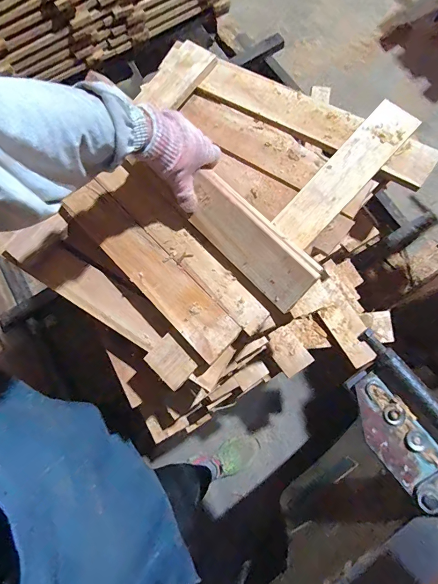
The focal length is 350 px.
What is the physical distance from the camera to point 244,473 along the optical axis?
1245 mm

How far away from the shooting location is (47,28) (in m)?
1.250

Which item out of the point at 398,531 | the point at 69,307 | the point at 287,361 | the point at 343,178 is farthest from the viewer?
the point at 69,307

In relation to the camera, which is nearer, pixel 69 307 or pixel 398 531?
pixel 398 531

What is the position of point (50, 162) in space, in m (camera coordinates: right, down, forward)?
(-0.169, -0.130, 0.356)

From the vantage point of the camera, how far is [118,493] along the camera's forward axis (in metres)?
0.625

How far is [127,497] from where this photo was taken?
641 millimetres

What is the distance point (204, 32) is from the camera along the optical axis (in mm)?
1573

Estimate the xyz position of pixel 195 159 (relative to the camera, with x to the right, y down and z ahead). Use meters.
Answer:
(-0.034, -0.192, 0.515)

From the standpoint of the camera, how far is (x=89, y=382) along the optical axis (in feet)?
4.513

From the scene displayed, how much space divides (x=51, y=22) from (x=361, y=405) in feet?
5.060

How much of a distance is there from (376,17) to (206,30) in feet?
3.006

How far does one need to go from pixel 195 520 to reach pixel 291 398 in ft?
1.736

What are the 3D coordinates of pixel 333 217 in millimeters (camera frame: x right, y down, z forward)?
(184, -119, 572)

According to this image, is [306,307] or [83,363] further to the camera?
[83,363]

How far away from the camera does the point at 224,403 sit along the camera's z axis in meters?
0.865

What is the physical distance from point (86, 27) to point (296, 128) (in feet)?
3.785

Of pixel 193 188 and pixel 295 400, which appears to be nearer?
pixel 193 188

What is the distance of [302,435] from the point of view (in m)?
1.301

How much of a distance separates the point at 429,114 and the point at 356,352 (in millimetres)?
1421

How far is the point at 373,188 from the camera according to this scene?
60.7 cm

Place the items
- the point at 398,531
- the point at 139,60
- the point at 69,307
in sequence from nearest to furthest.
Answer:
the point at 398,531, the point at 69,307, the point at 139,60

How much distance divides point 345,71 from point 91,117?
1.822 metres
